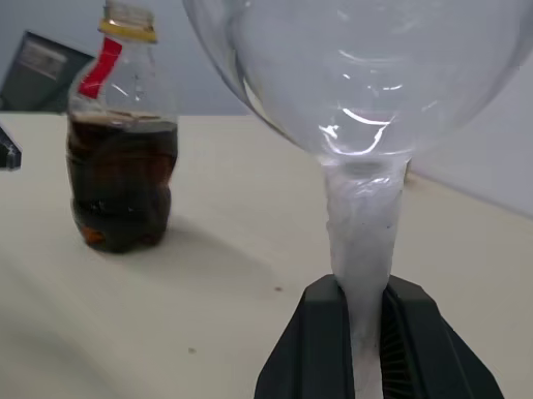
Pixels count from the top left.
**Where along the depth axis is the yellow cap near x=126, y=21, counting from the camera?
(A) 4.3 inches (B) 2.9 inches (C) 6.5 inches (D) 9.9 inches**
(D)

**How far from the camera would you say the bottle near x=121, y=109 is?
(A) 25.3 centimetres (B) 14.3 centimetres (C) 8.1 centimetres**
(A)

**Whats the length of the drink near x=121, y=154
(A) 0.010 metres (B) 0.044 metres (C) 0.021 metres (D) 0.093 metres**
(D)

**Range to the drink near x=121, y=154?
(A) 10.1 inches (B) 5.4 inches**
(A)

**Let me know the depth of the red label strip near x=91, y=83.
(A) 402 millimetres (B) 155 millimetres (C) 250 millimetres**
(C)

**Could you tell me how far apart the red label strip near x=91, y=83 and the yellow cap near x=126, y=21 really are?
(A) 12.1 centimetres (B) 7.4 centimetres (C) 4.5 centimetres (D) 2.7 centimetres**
(C)

